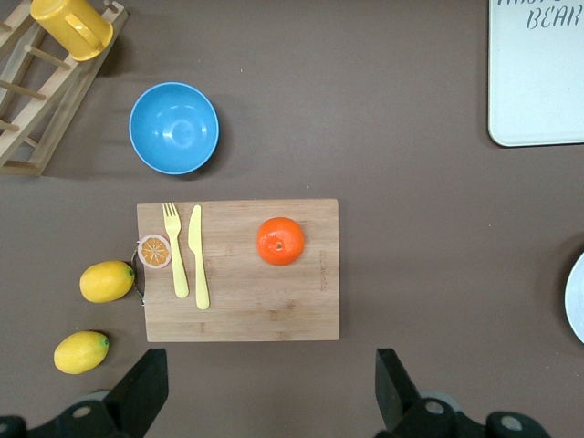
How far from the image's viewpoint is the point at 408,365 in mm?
613

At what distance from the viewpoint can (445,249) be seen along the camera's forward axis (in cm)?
59.0

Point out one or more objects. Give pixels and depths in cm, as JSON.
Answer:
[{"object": "orange", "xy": [282, 241], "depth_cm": 52.7}]

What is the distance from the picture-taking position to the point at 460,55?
1.825 feet

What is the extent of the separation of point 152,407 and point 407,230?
0.517 meters

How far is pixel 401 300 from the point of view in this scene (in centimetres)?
60.1

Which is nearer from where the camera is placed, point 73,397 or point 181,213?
point 181,213

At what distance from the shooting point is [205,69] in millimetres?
568

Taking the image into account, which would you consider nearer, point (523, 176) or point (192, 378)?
point (523, 176)

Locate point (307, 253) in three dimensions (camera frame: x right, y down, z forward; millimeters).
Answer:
(21, 50, 582)

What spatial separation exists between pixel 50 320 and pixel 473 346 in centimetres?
74.1

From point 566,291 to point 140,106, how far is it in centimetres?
72.6

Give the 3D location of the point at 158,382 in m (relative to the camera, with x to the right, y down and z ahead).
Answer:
(-0.055, 0.064, 0.141)

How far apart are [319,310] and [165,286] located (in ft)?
0.862

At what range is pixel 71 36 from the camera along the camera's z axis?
485 mm

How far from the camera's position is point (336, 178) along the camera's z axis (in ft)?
1.908

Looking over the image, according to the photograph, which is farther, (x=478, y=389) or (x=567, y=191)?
(x=478, y=389)

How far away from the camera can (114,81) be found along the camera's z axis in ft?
1.881
